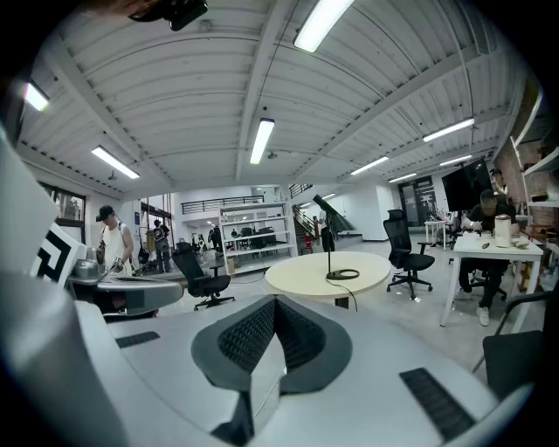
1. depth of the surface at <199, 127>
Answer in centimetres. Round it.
I'd say 165 cm.
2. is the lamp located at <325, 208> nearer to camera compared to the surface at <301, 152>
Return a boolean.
True
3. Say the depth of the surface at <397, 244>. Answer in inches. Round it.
About 61 in from the camera.
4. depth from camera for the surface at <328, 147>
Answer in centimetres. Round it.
It's 268 cm away.
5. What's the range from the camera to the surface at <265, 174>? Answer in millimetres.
Looks like 4054 mm.
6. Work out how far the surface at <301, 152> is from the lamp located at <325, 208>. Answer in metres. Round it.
I get 2.75 m.
